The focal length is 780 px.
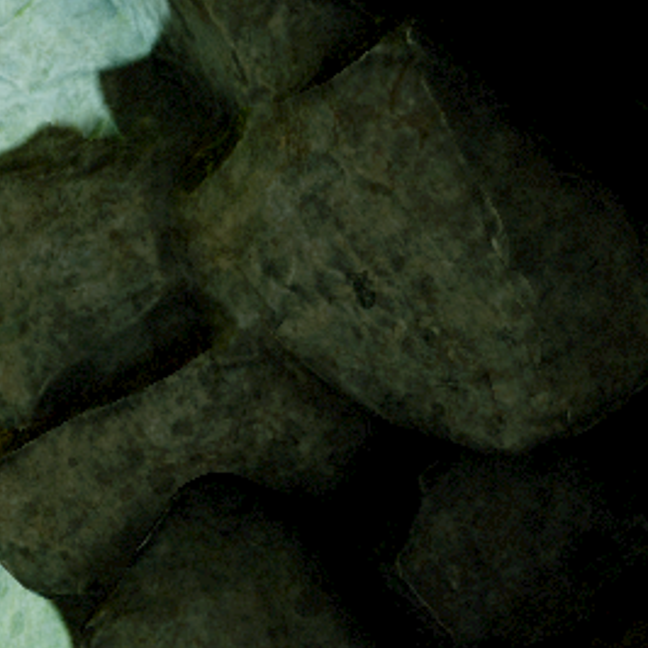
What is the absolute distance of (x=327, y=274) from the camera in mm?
2832

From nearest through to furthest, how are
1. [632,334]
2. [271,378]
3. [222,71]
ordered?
[632,334]
[222,71]
[271,378]

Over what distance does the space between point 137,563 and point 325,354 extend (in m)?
1.15

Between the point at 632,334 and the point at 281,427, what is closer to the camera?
the point at 632,334

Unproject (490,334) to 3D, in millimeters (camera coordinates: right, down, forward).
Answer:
(584, 30, 2702)

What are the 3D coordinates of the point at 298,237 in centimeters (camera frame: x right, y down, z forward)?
(-9, -32, 282)

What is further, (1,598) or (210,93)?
(1,598)

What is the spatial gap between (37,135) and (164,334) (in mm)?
968

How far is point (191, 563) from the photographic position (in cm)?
319

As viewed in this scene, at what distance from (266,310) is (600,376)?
4.03 ft

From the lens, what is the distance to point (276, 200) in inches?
111

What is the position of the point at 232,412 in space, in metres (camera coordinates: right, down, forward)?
(-0.36, 0.34, 3.14)

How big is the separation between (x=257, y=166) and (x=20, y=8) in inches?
51.2

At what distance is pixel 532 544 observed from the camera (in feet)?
9.84

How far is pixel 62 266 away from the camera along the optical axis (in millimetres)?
3197

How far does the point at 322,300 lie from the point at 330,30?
3.14 feet

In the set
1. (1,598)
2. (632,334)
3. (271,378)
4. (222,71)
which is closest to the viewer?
(632,334)

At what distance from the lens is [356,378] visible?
299 cm

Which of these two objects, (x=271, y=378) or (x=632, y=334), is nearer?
(x=632, y=334)

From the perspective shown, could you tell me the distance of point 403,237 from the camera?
2.66 m

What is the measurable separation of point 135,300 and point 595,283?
5.84 feet

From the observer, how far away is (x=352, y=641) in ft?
10.1

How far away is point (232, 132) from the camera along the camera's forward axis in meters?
2.91
